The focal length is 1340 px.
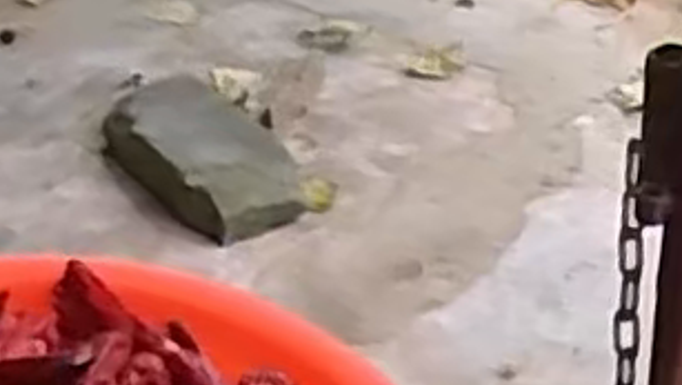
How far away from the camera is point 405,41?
5.182 feet

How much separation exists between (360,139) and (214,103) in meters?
0.17

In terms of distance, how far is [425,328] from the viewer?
3.976 feet

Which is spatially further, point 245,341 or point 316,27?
point 316,27

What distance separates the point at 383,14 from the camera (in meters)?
1.66

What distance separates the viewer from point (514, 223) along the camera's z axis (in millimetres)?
1359

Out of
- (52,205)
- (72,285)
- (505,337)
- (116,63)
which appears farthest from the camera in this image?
(116,63)

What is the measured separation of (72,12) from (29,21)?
0.05 metres

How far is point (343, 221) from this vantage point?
1.29 meters

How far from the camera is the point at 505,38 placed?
1.62 m

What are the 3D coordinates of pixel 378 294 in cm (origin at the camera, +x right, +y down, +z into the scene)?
(3.5, 9.4, 123.7)

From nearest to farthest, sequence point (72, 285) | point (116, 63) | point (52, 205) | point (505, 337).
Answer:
1. point (72, 285)
2. point (505, 337)
3. point (52, 205)
4. point (116, 63)

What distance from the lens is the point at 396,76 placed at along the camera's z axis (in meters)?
1.53

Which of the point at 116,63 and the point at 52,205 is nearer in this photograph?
the point at 52,205

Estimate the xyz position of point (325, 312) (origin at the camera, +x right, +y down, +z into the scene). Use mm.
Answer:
(-14, 109, 1223)

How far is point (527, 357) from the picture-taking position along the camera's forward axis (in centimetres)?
117.4

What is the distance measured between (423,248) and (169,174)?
0.835ft

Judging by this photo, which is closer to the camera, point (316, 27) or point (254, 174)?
point (254, 174)

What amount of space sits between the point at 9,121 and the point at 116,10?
0.879 feet

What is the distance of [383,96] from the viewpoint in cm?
150.0

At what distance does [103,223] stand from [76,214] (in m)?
0.03

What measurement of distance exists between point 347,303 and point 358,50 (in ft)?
1.40

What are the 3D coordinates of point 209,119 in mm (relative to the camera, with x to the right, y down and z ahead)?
(-130, -73, 1339)
